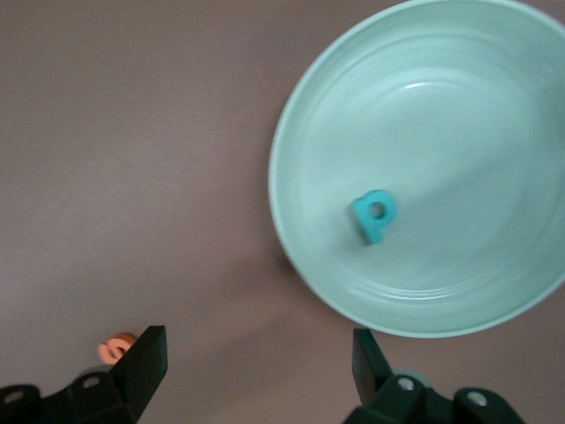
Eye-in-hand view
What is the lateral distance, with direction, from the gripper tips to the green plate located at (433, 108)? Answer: right: 4.0in
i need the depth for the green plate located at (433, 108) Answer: 8.2in
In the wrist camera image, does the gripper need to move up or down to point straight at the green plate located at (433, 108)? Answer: up
